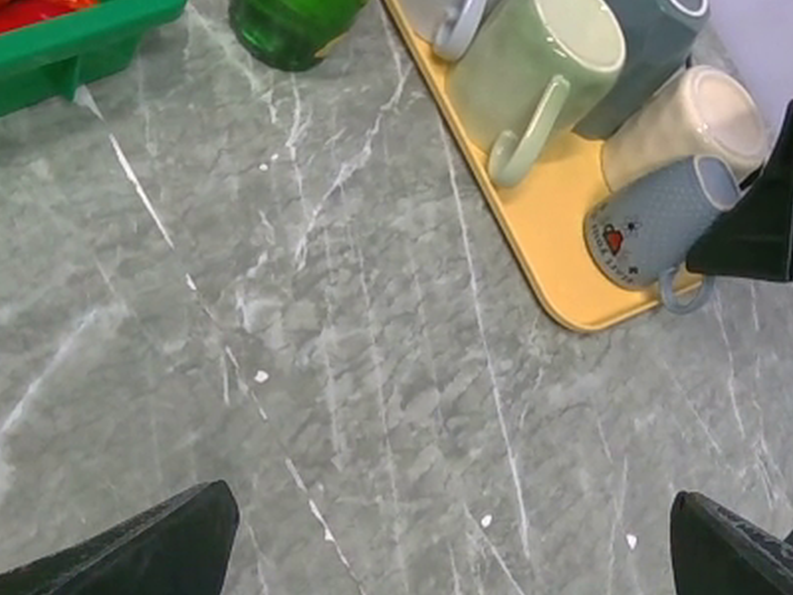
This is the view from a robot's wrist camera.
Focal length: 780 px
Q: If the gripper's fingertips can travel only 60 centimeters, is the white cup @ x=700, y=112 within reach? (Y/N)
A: Y
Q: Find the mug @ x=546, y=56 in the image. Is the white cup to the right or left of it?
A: Right
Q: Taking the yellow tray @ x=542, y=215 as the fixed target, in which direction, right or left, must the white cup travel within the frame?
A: Left
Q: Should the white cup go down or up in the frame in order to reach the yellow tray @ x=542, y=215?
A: Down
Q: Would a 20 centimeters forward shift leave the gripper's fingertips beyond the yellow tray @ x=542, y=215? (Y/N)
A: N
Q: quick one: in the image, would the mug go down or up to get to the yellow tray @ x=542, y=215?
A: Down
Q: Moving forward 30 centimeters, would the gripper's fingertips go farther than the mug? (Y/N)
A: N
